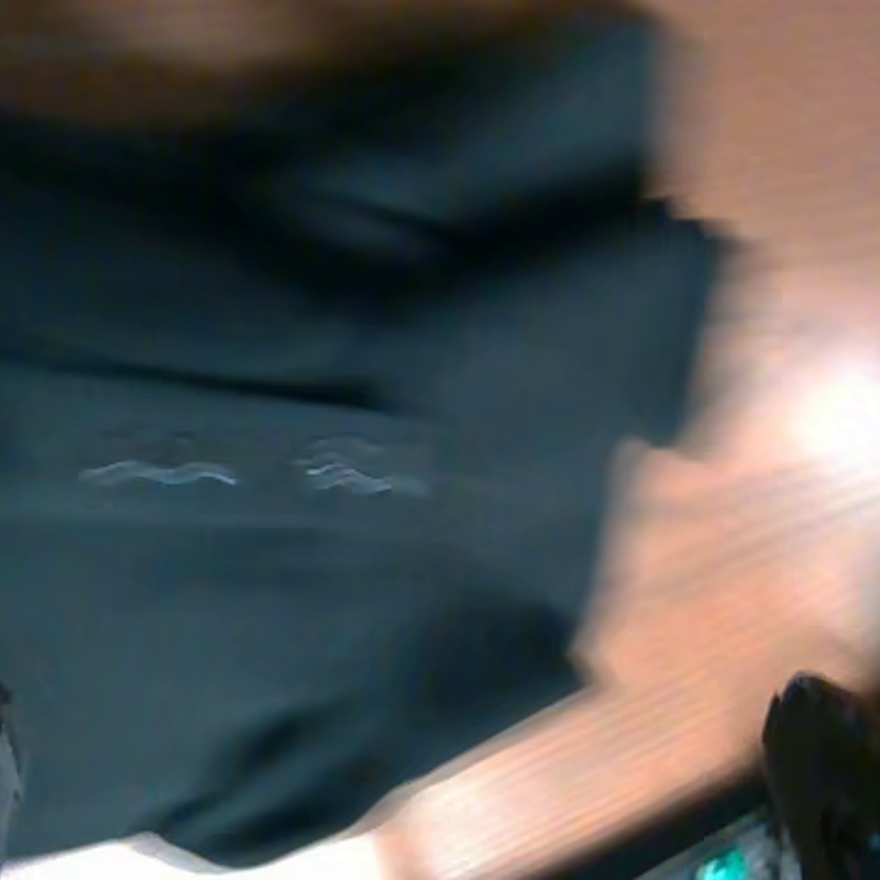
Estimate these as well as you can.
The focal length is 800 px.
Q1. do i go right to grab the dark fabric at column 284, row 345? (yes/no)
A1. no

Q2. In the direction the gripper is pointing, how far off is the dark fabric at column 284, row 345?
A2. about 12.1 centimeters

